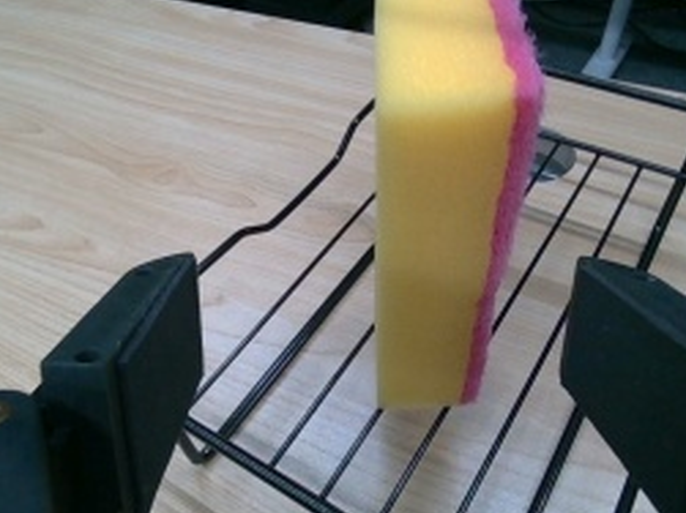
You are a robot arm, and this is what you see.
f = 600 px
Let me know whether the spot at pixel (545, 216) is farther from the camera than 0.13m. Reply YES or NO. YES
